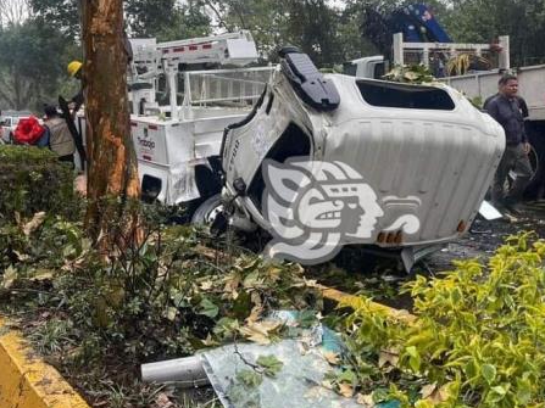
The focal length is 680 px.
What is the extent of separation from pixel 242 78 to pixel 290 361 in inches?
235

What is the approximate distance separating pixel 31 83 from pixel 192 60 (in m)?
42.8

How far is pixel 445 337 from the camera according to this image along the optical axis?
1.89m

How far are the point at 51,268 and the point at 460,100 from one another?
10.5 feet

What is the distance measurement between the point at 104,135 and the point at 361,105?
176cm

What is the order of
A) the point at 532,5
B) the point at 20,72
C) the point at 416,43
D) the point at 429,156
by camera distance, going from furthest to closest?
1. the point at 20,72
2. the point at 532,5
3. the point at 416,43
4. the point at 429,156

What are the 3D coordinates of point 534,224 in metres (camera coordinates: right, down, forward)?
(3.21, 0.25, 8.38)

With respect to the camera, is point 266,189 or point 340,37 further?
point 340,37

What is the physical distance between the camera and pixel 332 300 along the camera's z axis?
414cm

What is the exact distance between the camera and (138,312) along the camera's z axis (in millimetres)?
3303

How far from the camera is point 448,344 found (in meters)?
1.89

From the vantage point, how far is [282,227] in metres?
4.97

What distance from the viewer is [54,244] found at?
445cm

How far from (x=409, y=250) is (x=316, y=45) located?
2399 centimetres

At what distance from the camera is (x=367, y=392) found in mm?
2791

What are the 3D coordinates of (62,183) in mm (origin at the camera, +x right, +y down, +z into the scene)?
(-1933, -193, 6209)

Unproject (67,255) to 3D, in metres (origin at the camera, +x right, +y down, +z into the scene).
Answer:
(-1.24, 0.31, 4.11)

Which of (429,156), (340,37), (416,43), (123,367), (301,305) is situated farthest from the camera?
(340,37)

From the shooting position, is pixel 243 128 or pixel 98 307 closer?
pixel 98 307

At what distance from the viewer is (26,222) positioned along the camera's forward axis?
5.02 m

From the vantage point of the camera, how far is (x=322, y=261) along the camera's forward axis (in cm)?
517

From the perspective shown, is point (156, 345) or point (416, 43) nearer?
point (156, 345)

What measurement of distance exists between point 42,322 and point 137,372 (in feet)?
3.13
